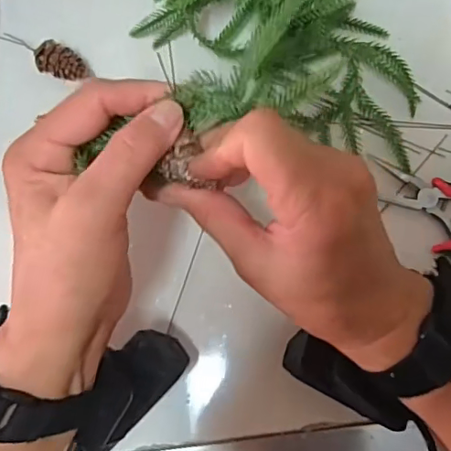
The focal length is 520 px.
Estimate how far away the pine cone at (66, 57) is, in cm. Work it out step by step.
Edges: (33, 51), (92, 76)
Actual size ≈ 4.2 cm
Size in pixels = √((92 − 33)² + (76 − 51)²) = 64 px
Depth = focal length × actual size / size in pixels = 520 × 4.2 / 64 = 34.1 cm
